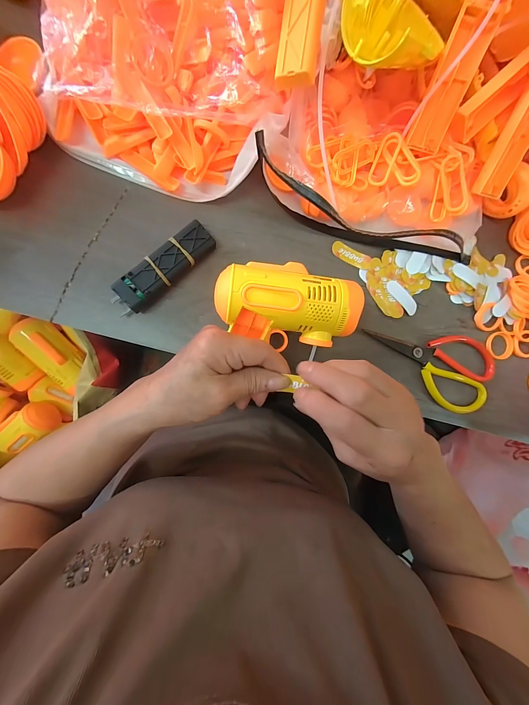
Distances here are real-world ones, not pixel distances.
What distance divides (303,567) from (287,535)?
2.1 cm

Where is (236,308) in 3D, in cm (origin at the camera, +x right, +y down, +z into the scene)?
(-2.5, -4.0, 24.7)

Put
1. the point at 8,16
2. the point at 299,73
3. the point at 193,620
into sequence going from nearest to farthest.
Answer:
the point at 193,620
the point at 299,73
the point at 8,16

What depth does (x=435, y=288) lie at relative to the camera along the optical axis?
332 mm

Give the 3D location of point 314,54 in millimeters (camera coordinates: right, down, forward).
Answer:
(41, -246, 223)

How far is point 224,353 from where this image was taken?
18.3 cm

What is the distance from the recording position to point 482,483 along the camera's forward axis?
48.6 centimetres

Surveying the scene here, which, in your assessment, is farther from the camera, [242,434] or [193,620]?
[242,434]

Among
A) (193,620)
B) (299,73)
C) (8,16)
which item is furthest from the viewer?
(8,16)

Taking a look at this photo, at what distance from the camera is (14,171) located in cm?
25.2

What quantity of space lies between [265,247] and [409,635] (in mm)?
333

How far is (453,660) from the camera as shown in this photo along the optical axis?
0.157 m

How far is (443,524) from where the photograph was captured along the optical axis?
0.781 ft

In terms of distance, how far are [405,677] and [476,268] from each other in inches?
14.98

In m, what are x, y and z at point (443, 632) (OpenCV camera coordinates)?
(0.113, 0.177, 0.170)

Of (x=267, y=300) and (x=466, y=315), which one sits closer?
(x=267, y=300)

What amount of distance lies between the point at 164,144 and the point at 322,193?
16.2cm

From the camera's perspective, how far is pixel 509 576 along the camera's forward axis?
24.9cm

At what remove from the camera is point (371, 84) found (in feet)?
0.896

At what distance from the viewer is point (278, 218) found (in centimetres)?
30.2

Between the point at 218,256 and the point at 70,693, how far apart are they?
12.30 inches

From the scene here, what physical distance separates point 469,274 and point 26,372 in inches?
26.20

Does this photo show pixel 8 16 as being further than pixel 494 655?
Yes
